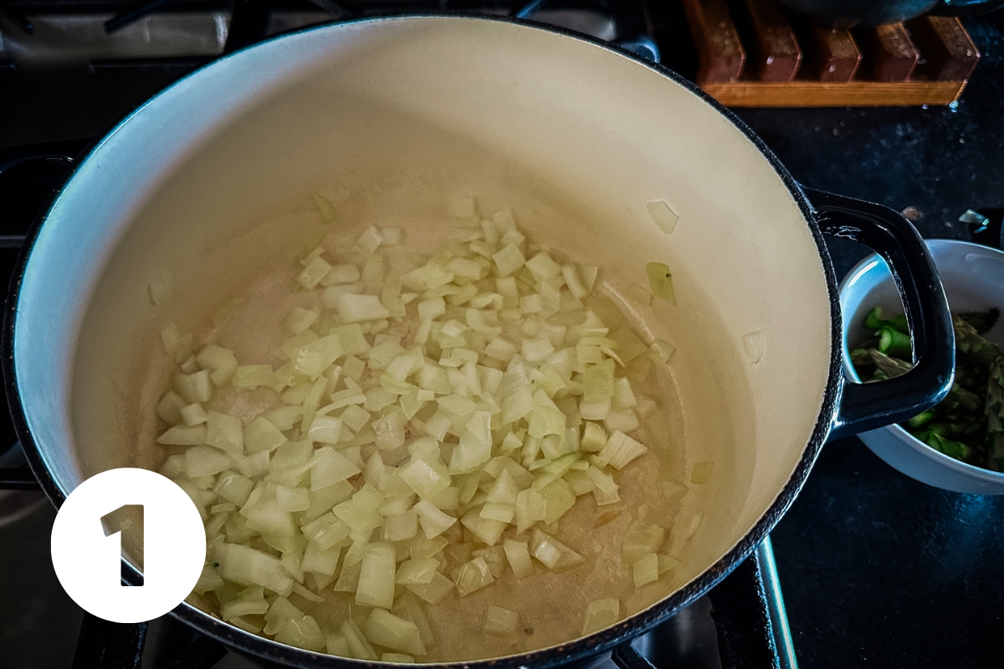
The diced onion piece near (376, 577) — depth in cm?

32.1 centimeters

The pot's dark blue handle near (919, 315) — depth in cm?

28.0 centimeters

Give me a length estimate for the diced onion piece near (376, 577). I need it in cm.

2.3 centimeters

